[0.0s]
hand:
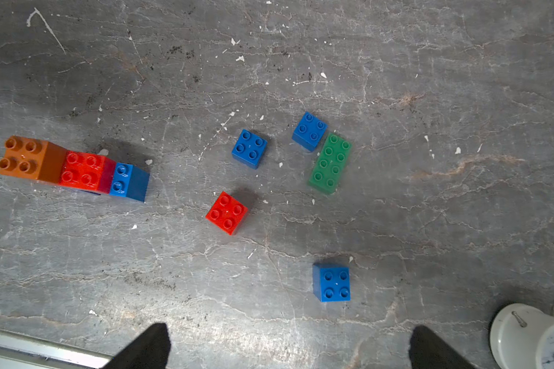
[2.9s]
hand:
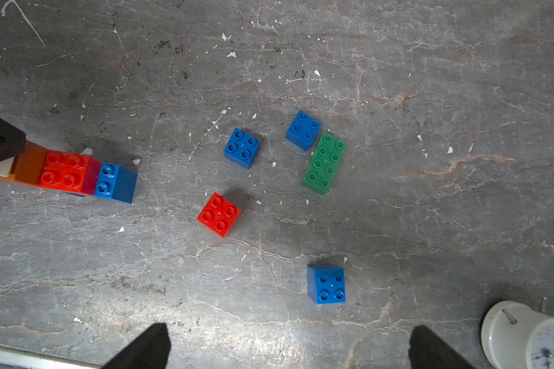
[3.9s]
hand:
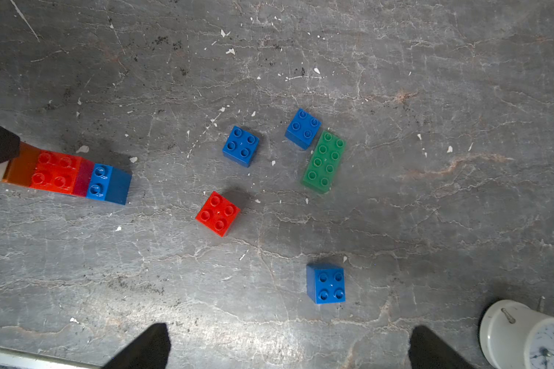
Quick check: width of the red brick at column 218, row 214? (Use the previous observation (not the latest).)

About 3.2 centimetres, judging by the image.

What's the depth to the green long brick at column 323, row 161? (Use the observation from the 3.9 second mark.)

It's about 28.9 centimetres away.

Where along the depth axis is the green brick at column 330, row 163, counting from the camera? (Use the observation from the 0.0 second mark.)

Estimated at 29.6 centimetres.

